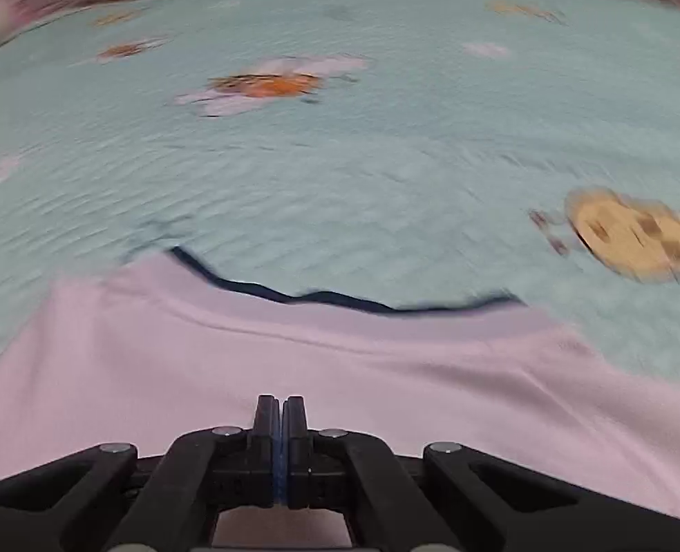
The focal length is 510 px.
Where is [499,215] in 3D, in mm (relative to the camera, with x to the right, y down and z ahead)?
(85, -32, 266)

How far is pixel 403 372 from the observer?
0.19 metres

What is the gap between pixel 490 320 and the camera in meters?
0.21

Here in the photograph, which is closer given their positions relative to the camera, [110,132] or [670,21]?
[110,132]

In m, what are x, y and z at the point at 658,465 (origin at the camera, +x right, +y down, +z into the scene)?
(0.113, 0.064, 0.147)

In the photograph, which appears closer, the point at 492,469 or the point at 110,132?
the point at 492,469

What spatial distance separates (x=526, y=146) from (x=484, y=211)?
0.09 metres

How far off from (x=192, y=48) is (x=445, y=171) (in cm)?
41.5

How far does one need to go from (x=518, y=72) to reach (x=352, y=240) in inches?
11.70

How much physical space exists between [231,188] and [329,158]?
65mm

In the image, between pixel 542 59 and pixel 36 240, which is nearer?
pixel 36 240

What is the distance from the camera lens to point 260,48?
1.744 ft

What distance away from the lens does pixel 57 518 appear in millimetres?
57

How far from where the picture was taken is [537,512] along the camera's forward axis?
0.216ft

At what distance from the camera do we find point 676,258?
235mm

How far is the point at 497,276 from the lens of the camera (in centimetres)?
23.0

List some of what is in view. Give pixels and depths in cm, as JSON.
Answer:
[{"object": "white garment", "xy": [215, 358], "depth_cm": 19.7}]

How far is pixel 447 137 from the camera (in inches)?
13.28
